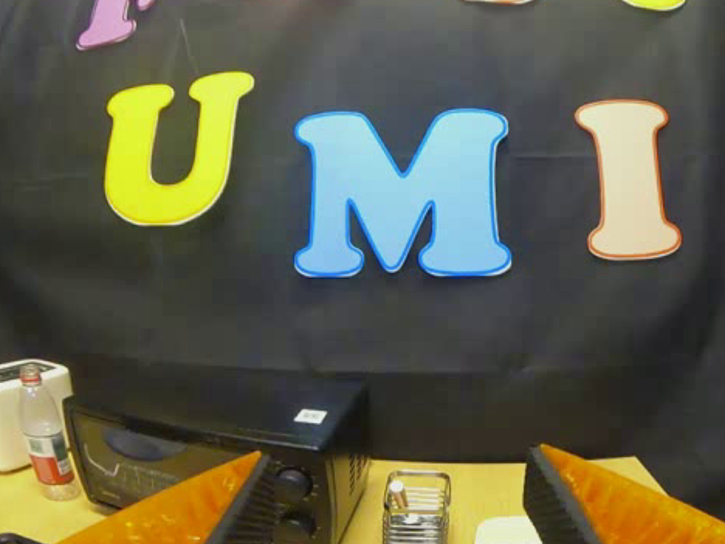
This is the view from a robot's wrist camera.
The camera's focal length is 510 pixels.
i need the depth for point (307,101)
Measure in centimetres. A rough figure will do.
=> about 83 centimetres
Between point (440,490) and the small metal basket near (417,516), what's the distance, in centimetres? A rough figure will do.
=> about 5 centimetres
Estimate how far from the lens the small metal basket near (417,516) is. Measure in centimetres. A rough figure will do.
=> about 50 centimetres
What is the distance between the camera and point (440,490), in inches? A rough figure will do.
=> about 21 inches
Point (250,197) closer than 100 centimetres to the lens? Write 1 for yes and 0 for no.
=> 1
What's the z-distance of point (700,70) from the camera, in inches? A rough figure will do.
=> about 27 inches
